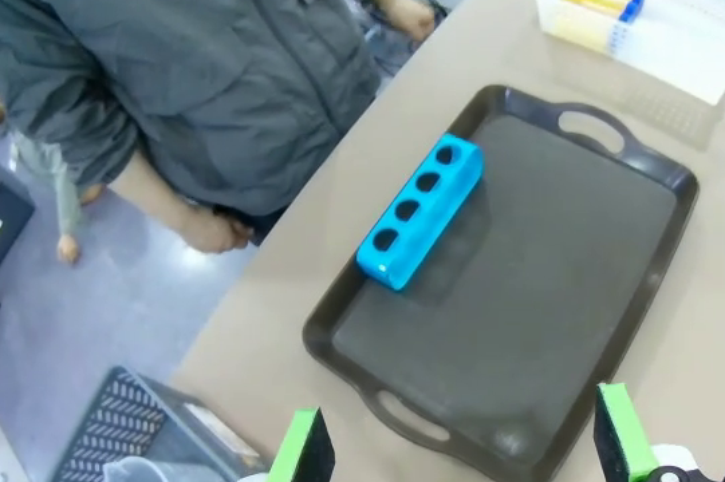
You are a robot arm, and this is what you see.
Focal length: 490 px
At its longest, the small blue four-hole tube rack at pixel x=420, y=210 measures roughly seven inches.
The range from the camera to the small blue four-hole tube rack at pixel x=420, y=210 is nineteen inches.
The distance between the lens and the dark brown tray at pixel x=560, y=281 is nineteen inches.
